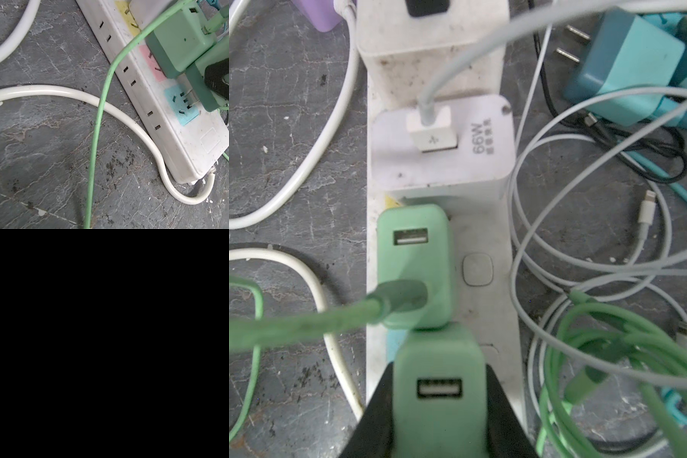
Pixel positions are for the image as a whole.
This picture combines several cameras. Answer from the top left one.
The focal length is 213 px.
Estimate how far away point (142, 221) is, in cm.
16.7
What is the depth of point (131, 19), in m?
0.190
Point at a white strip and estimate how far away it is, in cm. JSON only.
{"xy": [187, 136], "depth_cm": 18.6}
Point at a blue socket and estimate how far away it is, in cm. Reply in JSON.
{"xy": [182, 106], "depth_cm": 19.4}
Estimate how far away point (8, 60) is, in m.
0.146
